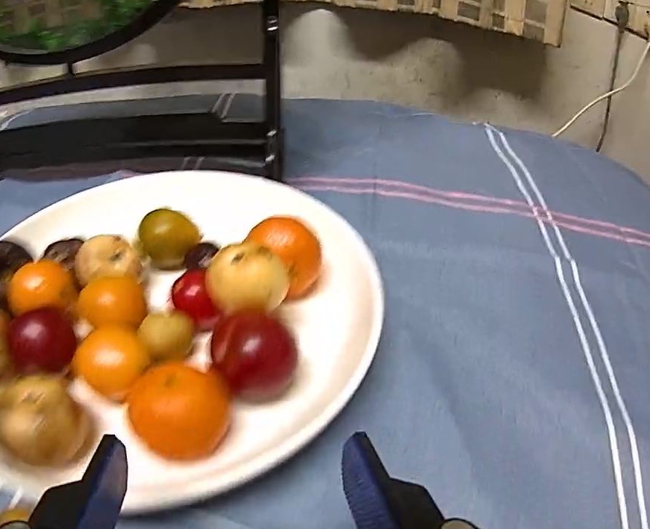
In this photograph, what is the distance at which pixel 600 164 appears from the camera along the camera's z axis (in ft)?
1.518

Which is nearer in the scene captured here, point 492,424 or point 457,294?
point 492,424

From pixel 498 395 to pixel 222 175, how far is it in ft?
0.765

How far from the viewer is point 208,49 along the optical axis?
0.923 meters

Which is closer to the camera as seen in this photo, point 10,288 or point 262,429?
point 262,429

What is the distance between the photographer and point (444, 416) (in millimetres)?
212

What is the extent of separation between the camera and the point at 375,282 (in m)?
0.239

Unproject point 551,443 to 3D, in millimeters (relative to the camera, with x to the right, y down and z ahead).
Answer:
(118, 83, 199)

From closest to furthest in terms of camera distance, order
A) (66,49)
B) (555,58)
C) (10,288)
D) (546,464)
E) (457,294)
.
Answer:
1. (546,464)
2. (10,288)
3. (457,294)
4. (66,49)
5. (555,58)

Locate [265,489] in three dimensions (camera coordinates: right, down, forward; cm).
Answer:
(-2.3, 9.6, 17.8)

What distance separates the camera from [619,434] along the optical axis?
20.1 cm

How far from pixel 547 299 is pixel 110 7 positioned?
0.379 metres

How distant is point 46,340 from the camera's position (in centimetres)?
18.8

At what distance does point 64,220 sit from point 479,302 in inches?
11.32

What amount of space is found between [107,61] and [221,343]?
3.356 ft

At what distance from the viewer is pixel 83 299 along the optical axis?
21.5 cm

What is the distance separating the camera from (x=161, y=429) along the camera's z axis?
0.533 feet

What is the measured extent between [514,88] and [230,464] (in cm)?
99.6

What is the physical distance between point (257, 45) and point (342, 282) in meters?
0.833

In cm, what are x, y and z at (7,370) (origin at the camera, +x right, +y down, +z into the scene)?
(-15.0, 4.7, 17.6)

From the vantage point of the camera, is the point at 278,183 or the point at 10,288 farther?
the point at 278,183

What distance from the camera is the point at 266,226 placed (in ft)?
0.818

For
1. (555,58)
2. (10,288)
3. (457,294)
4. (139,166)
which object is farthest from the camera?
(555,58)
